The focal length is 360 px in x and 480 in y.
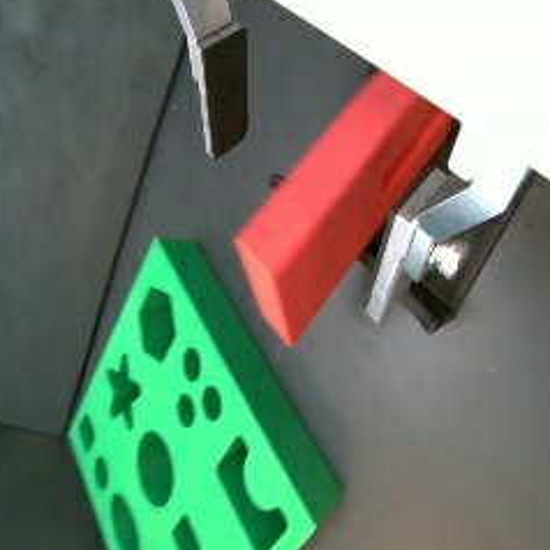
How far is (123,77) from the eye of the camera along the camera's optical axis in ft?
1.247

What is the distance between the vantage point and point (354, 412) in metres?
0.281

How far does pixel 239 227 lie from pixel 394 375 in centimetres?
17.1

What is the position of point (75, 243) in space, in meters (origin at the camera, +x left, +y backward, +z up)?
(0.239, -0.430, 0.028)

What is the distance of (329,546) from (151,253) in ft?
0.810

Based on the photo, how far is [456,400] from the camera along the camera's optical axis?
0.242 m

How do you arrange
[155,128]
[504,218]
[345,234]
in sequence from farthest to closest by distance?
[155,128] → [504,218] → [345,234]

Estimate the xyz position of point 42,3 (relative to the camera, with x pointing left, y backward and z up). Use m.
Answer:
(0.224, -0.348, 0.197)

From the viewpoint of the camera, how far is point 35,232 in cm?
41.7

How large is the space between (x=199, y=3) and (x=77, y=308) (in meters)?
0.430

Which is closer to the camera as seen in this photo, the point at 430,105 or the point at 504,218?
the point at 430,105

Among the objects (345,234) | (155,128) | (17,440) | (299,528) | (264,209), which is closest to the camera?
(264,209)

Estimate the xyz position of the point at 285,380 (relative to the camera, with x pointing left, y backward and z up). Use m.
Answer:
(-0.009, -0.315, -0.069)

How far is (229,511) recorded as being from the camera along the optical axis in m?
0.284

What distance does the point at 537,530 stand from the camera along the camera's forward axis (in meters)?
0.216

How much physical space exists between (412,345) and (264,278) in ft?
0.481

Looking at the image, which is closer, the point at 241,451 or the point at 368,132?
the point at 368,132

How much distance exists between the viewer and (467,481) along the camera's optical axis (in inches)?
9.33

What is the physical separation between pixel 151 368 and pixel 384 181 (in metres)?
0.247

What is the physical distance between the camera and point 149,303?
1.158ft

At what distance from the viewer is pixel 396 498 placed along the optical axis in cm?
26.2

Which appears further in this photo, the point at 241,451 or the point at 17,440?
the point at 17,440

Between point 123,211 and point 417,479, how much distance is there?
369 millimetres
